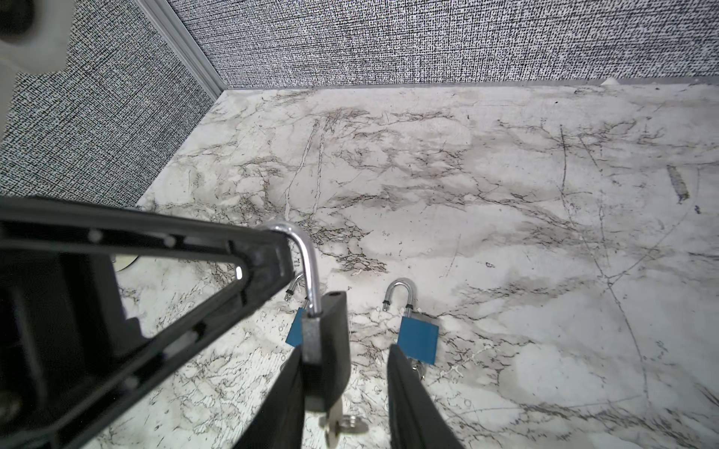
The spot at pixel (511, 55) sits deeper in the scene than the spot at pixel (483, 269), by 118 mm.
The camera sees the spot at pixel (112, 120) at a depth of 530 mm.
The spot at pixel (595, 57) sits 355 mm from the camera.
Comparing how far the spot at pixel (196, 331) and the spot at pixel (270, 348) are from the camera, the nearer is the spot at pixel (196, 331).
